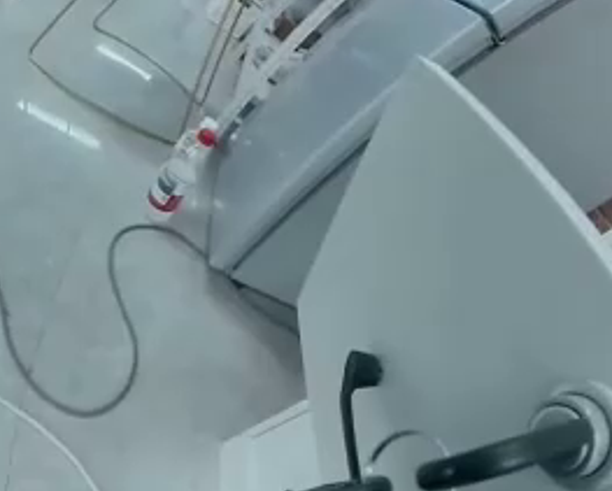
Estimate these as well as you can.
Which is nearer in depth, the point at [108, 184] or the point at [520, 105]?
[A] the point at [520, 105]
[B] the point at [108, 184]
-> [A] the point at [520, 105]
What's the distance from my viewpoint to the point at [143, 143]?
[A] 277mm
[B] 881mm
[C] 494mm
[D] 1572mm
-> [B] 881mm
Would the point at [601, 224] be more than 300mm from the camera in this shot?
[A] No
[B] Yes
-> [B] Yes
Does the point at [319, 17] fall at a range of less than 2000mm from the camera?
[A] No
[B] Yes
-> [B] Yes
Work out how far the point at [520, 105] is from the point at [91, 466].
[A] 490mm
[B] 838mm
-> [B] 838mm
How far off is the point at [117, 303] from whoever took this picture?
[A] 580mm
[B] 377mm
-> [A] 580mm
